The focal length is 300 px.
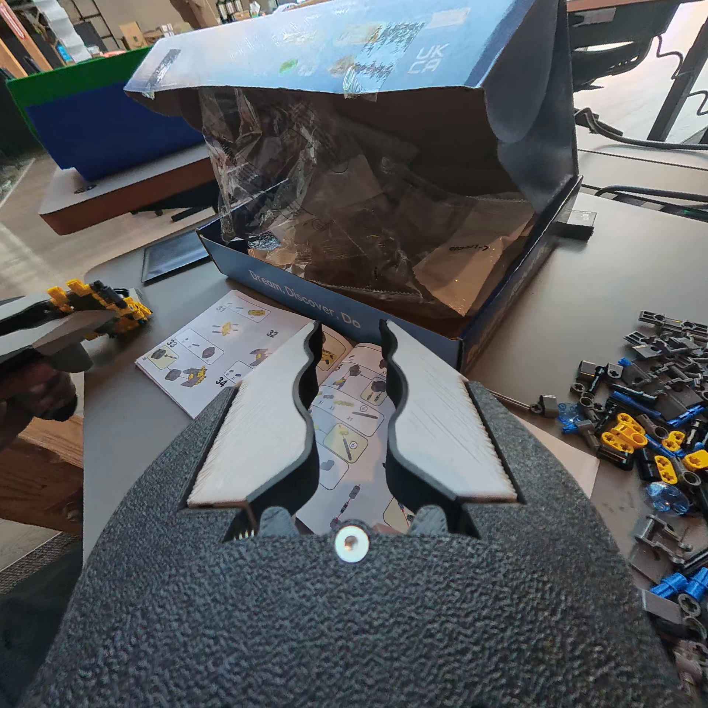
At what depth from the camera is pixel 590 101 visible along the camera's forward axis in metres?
2.117

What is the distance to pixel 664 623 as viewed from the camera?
123 mm

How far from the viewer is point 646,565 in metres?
0.141

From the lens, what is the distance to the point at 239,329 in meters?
0.304

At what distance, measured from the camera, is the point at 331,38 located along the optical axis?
0.138 metres

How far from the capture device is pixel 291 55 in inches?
5.83

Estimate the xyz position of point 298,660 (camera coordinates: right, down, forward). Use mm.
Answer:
(-7, 41, 40)

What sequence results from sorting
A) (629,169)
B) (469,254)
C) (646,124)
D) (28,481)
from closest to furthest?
(469,254) → (629,169) → (28,481) → (646,124)

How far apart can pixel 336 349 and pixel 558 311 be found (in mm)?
192

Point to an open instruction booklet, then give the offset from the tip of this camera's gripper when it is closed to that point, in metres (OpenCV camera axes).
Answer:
(214, 344), offset (-0.138, 0.005, 0.143)

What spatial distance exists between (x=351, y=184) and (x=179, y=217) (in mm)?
2853

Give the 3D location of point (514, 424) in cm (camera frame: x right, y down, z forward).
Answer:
(4.4, 1.9, 8.0)

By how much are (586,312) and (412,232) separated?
0.521 ft

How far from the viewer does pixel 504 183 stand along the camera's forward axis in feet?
0.819

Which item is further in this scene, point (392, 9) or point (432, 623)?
point (392, 9)

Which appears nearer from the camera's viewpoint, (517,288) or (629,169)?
(517,288)

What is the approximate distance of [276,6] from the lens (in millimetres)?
4456

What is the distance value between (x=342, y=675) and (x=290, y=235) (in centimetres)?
28.9

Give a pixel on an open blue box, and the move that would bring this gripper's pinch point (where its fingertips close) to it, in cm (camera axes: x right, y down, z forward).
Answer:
(344, 306), offset (-0.7, -2.4, 8.4)
